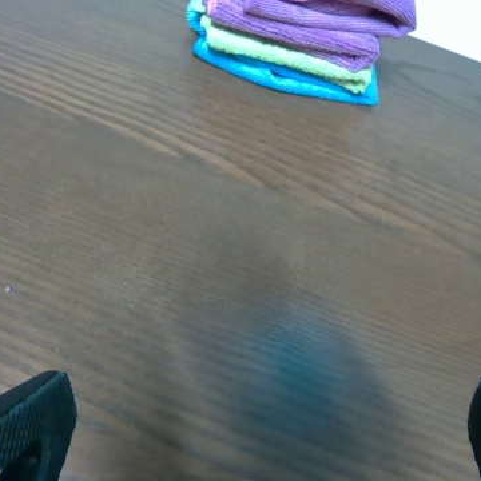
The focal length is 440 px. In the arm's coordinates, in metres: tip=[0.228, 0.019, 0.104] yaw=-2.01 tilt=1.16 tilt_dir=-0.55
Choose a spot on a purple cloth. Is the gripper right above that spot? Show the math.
Purple cloth: at (334, 28)
Spot straight below the gripper: below the picture
Gap right in the picture ≈ 0.067 m
Gap up in the picture ≈ 0.323 m
Picture right, in the arm's axes = (cos(yaw), sin(yaw)) = (cos(-2.01), sin(-2.01)) = (-0.425, -0.905)
Picture up, in the arm's axes = (-sin(yaw), cos(yaw)) = (0.905, -0.425)
Move = gap right * picture right + gap up * picture up = 0.067 * (-0.425, -0.905) + 0.323 * (0.905, -0.425) = (0.264, -0.198) m
Target = tip + move = (0.228, 0.019) + (0.264, -0.198) = (0.492, -0.179) m
Distance to move = sqrt(0.264^2 + (-0.198)^2) = 0.330 m
Lined up (within 0.02 m)? 0.330 >= 0.02, so no
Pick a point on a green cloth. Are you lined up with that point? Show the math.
Green cloth: at (227, 40)
Spot straight below the gripper: below the picture
Gap right in the picture ≈ -0.015 m
Gap up in the picture ≈ 0.320 m
Picture right, in the arm's axes = (cos(yaw), sin(yaw)) = (cos(-2.01), sin(-2.01)) = (-0.425, -0.905)
Picture up, in the arm's axes = (-sin(yaw), cos(yaw)) = (0.905, -0.425)
Move = gap right * picture right + gap up * picture up = -0.015 * (-0.425, -0.905) + 0.320 * (0.905, -0.425) = (0.296, -0.122) m
Target = tip + move = (0.228, 0.019) + (0.296, -0.122) = (0.524, -0.103) m
Distance to move = sqrt(0.296^2 + (-0.122)^2) = 0.320 m
Lined up (within 0.02 m)? 0.320 >= 0.02, so no
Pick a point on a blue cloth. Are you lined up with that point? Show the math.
Blue cloth: at (278, 78)
Spot straight below the gripper: below the picture
Gap right in the picture ≈ 0.034 m
Gap up in the picture ≈ 0.316 m
Picture right, in the arm's axes = (cos(yaw), sin(yaw)) = (cos(-2.01), sin(-2.01)) = (-0.425, -0.905)
Picture up, in the arm's axes = (-sin(yaw), cos(yaw)) = (0.905, -0.425)
Move = gap right * picture right + gap up * picture up = 0.034 * (-0.425, -0.905) + 0.316 * (0.905, -0.425) = (0.272, -0.165) m
Target = tip + move = (0.228, 0.019) + (0.272, -0.165) = (0.500, -0.146) m
Distance to move = sqrt(0.272^2 + (-0.165)^2) = 0.318 m
Lined up (within 0.02 m)? 0.318 >= 0.02, so no
